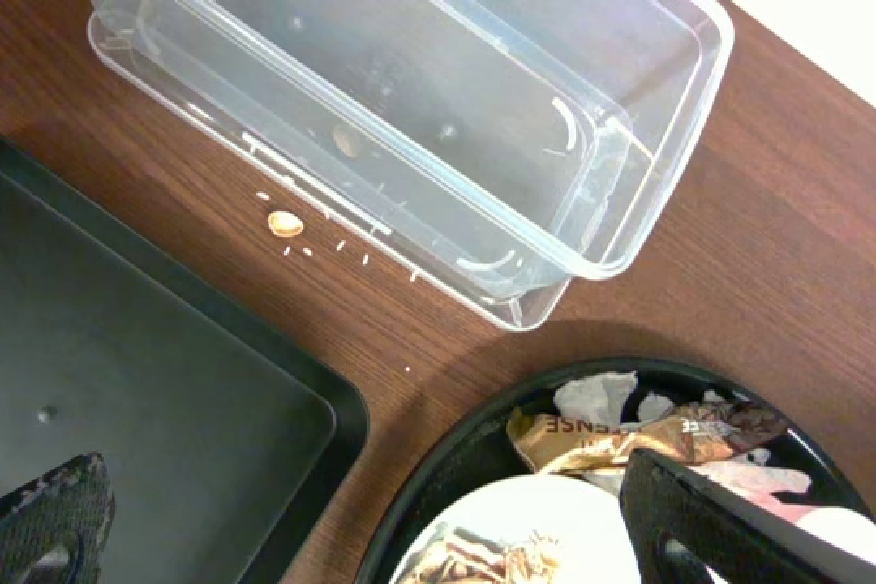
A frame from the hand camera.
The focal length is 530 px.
**Question:** If the gripper must avoid moving toward the gold wrapper, should it shift left or right in the camera image?
a. left b. right
**Answer:** a

**Question:** From the wrist camera's view, which side of the gold wrapper faces toward the gripper: right or left?
a. right b. left
**Answer:** b

